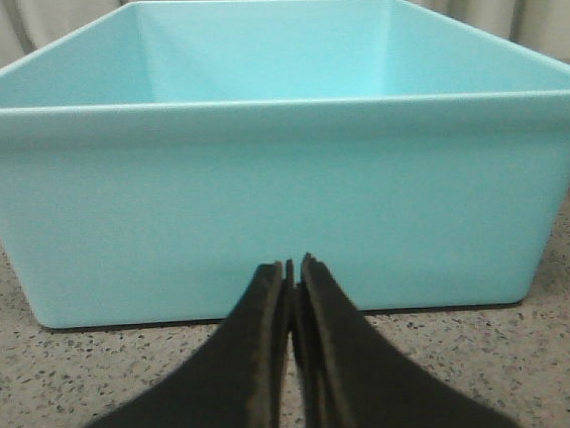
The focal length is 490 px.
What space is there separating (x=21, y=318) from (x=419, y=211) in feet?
0.588

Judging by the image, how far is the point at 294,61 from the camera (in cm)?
45.8

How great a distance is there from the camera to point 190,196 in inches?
7.15

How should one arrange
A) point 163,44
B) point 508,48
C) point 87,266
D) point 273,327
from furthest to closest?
1. point 163,44
2. point 508,48
3. point 87,266
4. point 273,327

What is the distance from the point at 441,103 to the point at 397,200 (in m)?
0.041

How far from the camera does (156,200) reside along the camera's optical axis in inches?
7.16

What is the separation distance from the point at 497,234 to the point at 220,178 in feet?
0.374

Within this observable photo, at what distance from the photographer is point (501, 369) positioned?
0.643ft

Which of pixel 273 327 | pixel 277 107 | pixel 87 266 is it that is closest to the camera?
pixel 273 327

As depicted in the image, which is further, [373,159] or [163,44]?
[163,44]

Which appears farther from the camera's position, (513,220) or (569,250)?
(569,250)

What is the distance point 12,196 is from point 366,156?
12.6 centimetres

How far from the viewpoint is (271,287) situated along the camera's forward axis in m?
0.106

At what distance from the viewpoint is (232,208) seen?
186 mm

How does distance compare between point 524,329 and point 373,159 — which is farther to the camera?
point 524,329

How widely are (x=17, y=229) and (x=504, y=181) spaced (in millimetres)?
182

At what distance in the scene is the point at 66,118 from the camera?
16.1 centimetres

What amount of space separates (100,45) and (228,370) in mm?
315

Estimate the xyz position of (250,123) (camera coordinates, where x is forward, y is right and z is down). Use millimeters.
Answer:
(167, -12, -31)

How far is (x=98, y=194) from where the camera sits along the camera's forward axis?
0.587 feet

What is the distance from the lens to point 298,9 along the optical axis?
17.19 inches

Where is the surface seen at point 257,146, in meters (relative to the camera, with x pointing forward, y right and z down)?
(0.172, -0.010, -0.024)

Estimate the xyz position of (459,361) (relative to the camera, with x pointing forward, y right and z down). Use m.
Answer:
(0.200, 0.069, 0.058)
